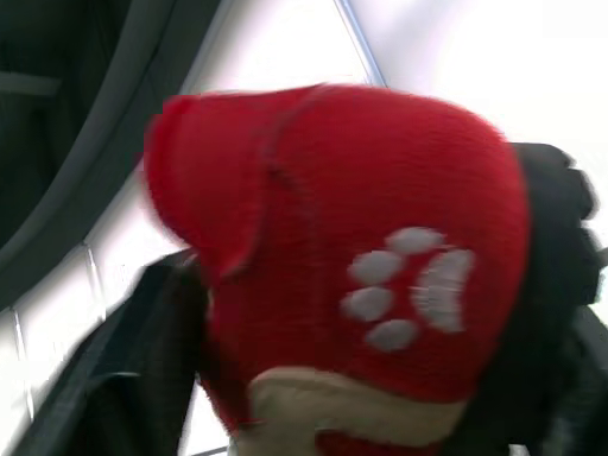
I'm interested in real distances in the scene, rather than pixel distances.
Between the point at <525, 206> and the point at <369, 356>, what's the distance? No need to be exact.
4 centimeters

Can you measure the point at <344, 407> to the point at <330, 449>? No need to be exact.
1 centimeter

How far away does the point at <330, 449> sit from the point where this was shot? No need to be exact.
8 centimeters

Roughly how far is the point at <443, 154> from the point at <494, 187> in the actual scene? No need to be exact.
1 centimeter

